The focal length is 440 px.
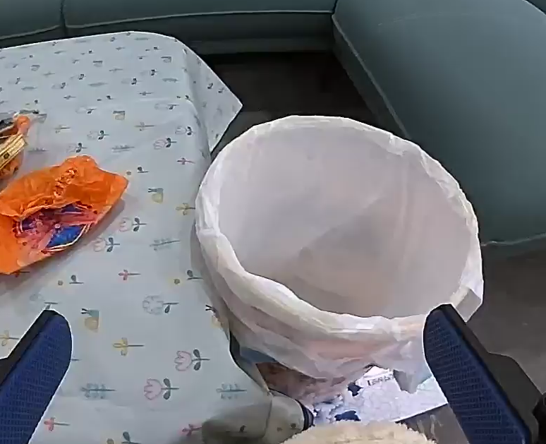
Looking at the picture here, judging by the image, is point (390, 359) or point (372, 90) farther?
point (372, 90)

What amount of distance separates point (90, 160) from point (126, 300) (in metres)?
0.144

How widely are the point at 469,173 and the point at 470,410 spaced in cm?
58.5

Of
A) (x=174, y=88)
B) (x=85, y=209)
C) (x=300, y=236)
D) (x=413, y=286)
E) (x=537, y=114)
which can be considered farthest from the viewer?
(x=537, y=114)

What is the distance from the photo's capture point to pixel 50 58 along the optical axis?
53.9 cm

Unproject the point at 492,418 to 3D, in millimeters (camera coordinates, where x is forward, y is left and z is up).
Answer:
(77, -46, -42)

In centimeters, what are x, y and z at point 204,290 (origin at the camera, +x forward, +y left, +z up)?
(32.8, 5.1, -5.2)

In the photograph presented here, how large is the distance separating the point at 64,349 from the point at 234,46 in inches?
42.69

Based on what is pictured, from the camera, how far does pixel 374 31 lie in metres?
0.848

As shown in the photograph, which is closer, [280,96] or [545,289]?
[545,289]

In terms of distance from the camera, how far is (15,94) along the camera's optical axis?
48.0cm

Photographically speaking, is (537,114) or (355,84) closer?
(537,114)

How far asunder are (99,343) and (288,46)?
99.8 centimetres

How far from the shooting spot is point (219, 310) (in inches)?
12.76

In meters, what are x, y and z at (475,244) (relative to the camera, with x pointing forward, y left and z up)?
(0.359, -0.179, -0.022)

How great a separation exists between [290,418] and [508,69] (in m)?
0.735

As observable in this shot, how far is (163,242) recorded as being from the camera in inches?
14.09

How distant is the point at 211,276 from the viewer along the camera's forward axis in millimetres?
335

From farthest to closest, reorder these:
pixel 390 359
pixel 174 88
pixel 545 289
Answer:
pixel 545 289, pixel 174 88, pixel 390 359

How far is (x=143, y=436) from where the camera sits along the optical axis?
0.258 meters

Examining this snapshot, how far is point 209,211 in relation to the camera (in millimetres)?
344

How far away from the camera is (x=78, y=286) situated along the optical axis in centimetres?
32.3

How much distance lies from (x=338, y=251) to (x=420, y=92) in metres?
0.348
